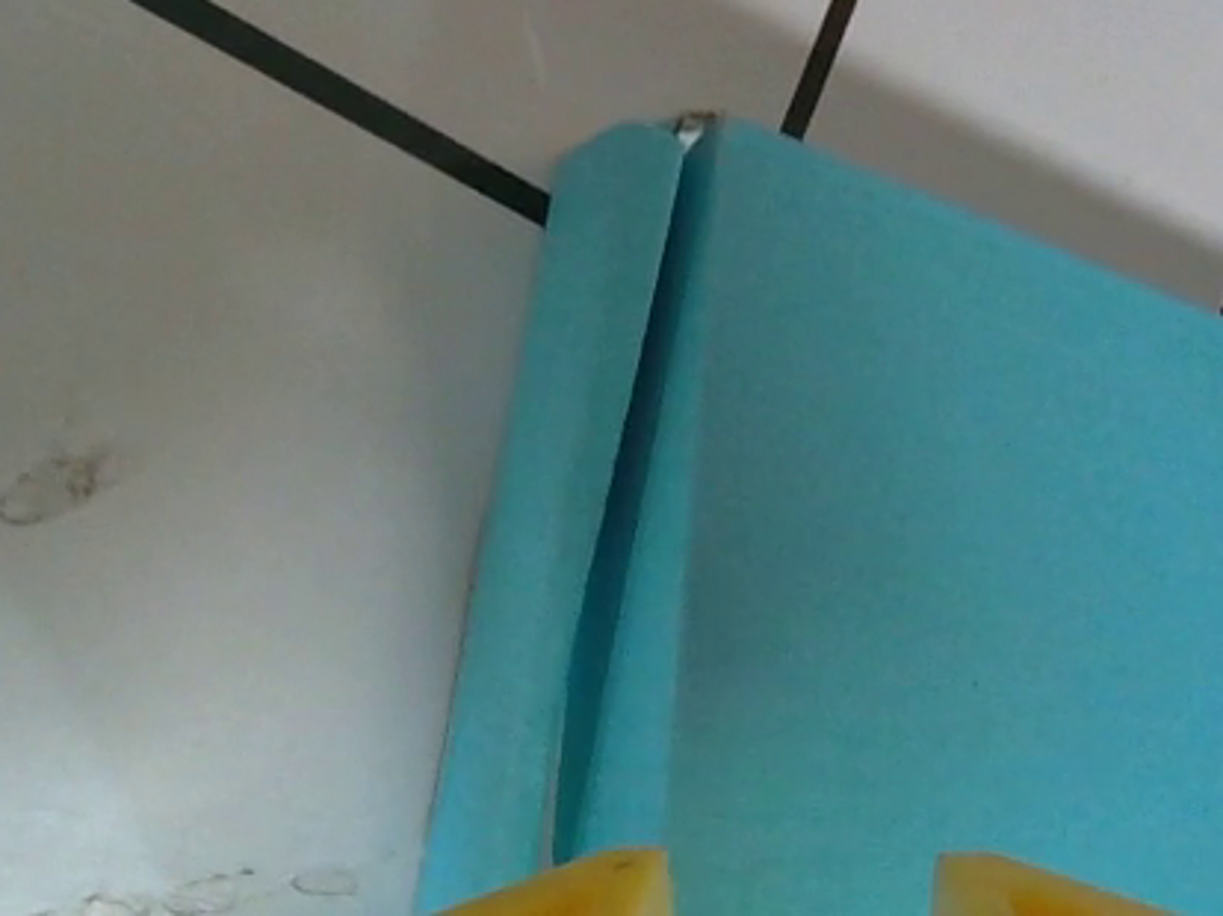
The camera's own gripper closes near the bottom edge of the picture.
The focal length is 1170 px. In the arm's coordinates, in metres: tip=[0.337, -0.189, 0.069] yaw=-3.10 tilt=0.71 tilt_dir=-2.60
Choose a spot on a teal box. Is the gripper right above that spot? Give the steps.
Teal box: at (1023, 562)
Going straight down, the gripper lands at: (599, 774)
Gap right in the image ≈ 0.057 m
Gap up in the image ≈ 0.016 m
Image right, in the arm's axes = (cos(yaw), sin(yaw)) = (cos(-3.10), sin(-3.10)) = (-0.999, -0.042)
Image up, in the arm's axes = (-sin(yaw), cos(yaw)) = (0.042, -0.999)
Move = gap right · image right + gap up · image up = 0.057 · (-0.999, -0.042) + 0.016 · (0.042, -0.999) = (-0.056, -0.018) m
Target = tip + move = (0.337, -0.189) + (-0.056, -0.018) = (0.281, -0.207) m
Length of the move = √((-0.056)² + (-0.018)²) = 0.059 m
Lined up (within 0.02 m)? 0.059 ≥ 0.02, so no
